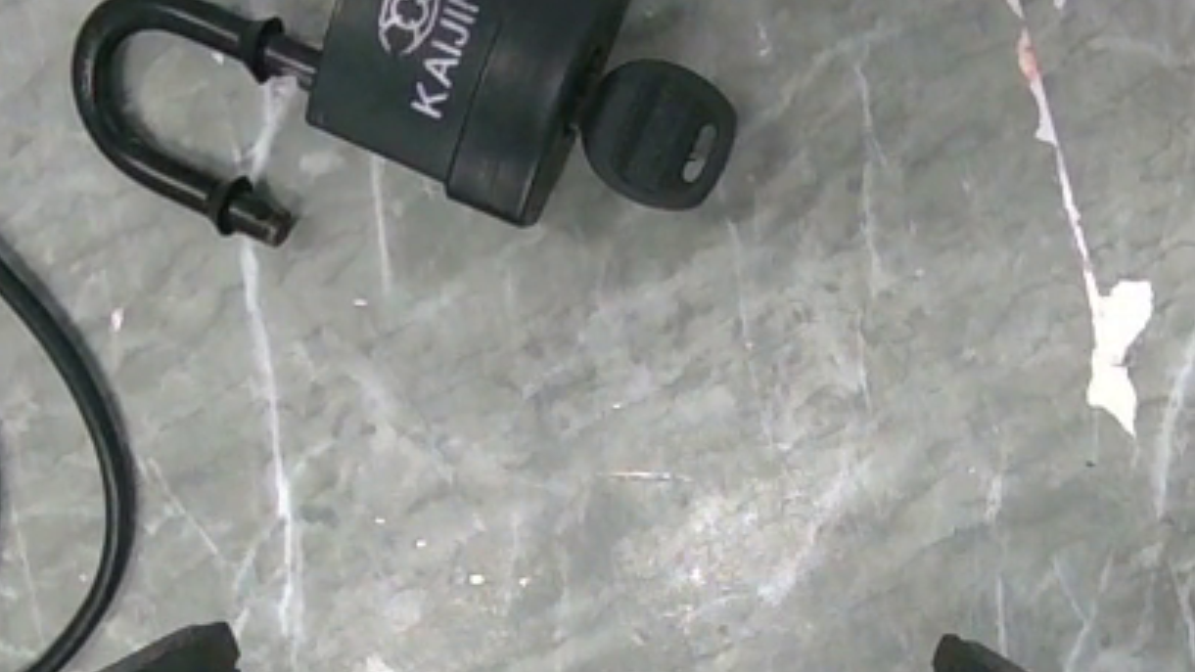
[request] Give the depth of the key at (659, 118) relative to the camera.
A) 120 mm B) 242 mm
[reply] B
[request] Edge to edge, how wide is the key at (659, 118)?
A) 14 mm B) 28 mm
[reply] B
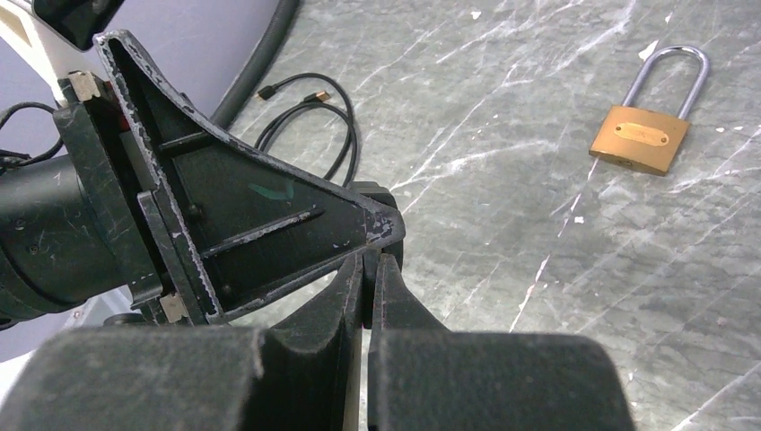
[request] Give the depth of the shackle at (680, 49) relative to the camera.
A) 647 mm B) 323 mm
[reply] B
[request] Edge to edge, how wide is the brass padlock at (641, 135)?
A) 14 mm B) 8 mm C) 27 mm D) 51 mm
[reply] D
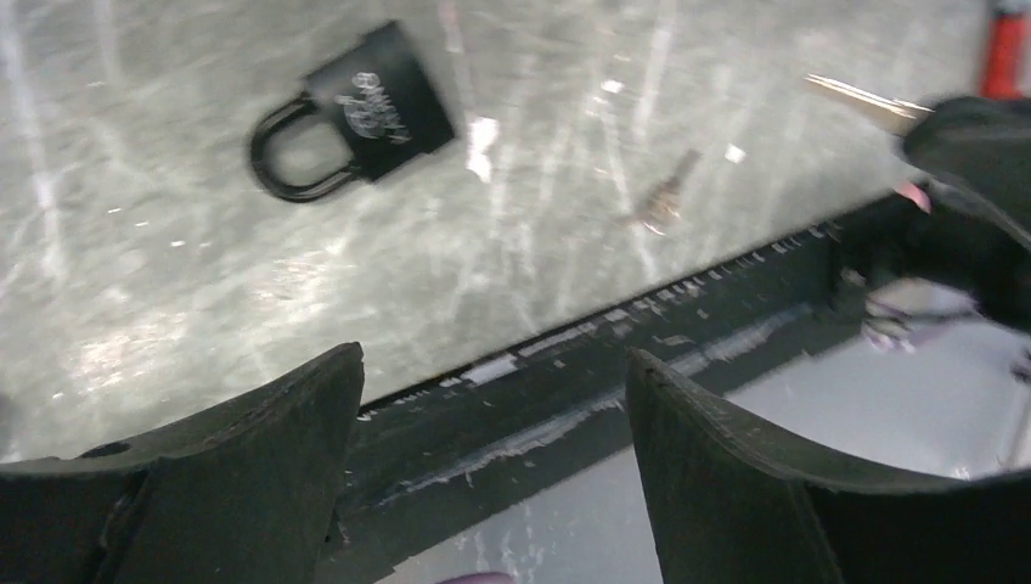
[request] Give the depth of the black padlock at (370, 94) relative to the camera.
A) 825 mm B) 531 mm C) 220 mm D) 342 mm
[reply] C
